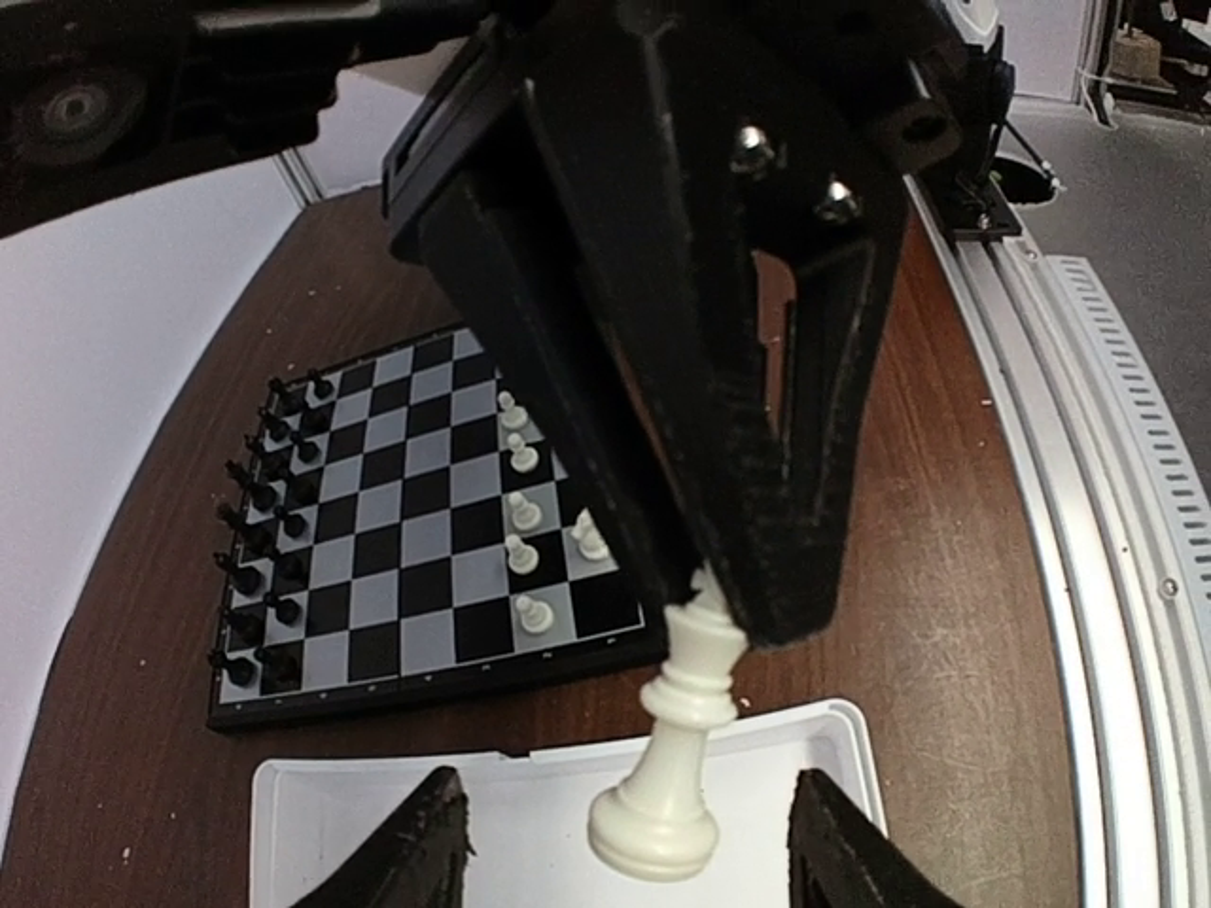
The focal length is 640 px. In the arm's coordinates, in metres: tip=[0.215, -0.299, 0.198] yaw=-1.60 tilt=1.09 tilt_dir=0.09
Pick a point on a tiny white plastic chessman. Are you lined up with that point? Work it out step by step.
Tiny white plastic chessman: pixel (653, 831)
Going straight down, the gripper lands at: (630, 803)
Error right in the picture ≈ 0.006 m
Error up in the picture ≈ -0.006 m
Picture right, in the arm's axes = (cos(yaw), sin(yaw)) = (cos(-1.60), sin(-1.60)) = (-0.029, -1.000)
Picture up, in the arm's axes = (-sin(yaw), cos(yaw)) = (1.000, -0.029)
Move = error right · picture right + error up · picture up = 0.006 · (-0.029, -1.000) + (-0.006) · (1.000, -0.029) = (-0.006, -0.006) m
Target = tip + move = (0.215, -0.299) + (-0.006, -0.006) = (0.209, -0.305) m
Length of the move = √((-0.006)² + (-0.006)²) = 0.008 m
Lined up (within 0.02 m)? 0.008 < 0.02, so yes
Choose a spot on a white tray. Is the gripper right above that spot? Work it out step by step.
White tray: pixel (316, 808)
Going straight down, the gripper lands at: (630, 803)
Error right in the picture ≈ -0.203 m
Error up in the picture ≈ 0.010 m
Picture right, in the arm's axes = (cos(yaw), sin(yaw)) = (cos(-1.60), sin(-1.60)) = (-0.029, -1.000)
Picture up, in the arm's axes = (-sin(yaw), cos(yaw)) = (1.000, -0.029)
Move = error right · picture right + error up · picture up = -0.203 · (-0.029, -1.000) + 0.010 · (1.000, -0.029) = (0.016, 0.203) m
Target = tip + move = (0.215, -0.299) + (0.016, 0.203) = (0.231, -0.096) m
Length of the move = √(0.016² + 0.203²) = 0.204 m
Lined up (within 0.02 m)? 0.204 ≥ 0.02, so no
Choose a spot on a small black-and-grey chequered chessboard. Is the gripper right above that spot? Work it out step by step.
Small black-and-grey chequered chessboard: pixel (405, 596)
Going straight down, the gripper lands at: (630, 803)
Error right in the picture ≈ -0.162 m
Error up in the picture ≈ 0.128 m
Picture right, in the arm's axes = (cos(yaw), sin(yaw)) = (cos(-1.60), sin(-1.60)) = (-0.029, -1.000)
Picture up, in the arm's axes = (-sin(yaw), cos(yaw)) = (1.000, -0.029)
Move = error right · picture right + error up · picture up = -0.162 · (-0.029, -1.000) + 0.128 · (1.000, -0.029) = (0.133, 0.158) m
Target = tip + move = (0.215, -0.299) + (0.133, 0.158) = (0.348, -0.141) m
Length of the move = √(0.133² + 0.158²) = 0.207 m
Lined up (within 0.02 m)? 0.207 ≥ 0.02, so no
